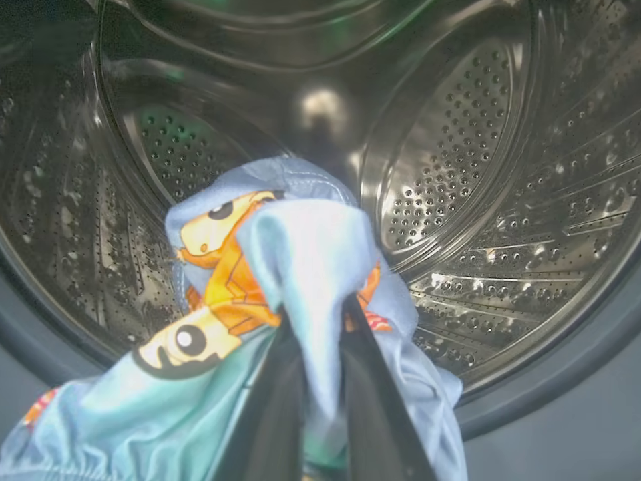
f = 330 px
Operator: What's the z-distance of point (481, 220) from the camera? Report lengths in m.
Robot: 0.446 m
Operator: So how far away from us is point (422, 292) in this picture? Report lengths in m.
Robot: 0.453 m
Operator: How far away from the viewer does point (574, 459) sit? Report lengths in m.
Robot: 0.138 m
